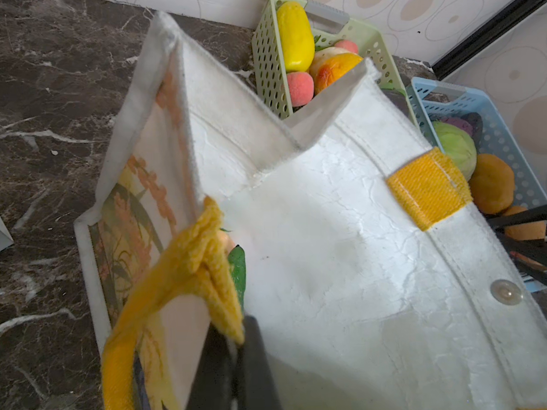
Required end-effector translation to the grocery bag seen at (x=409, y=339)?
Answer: Right 13.8 cm; down 12.9 cm; forward 8.8 cm
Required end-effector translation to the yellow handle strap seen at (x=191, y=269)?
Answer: Left 1.0 cm; up 2.6 cm; forward 0.1 cm
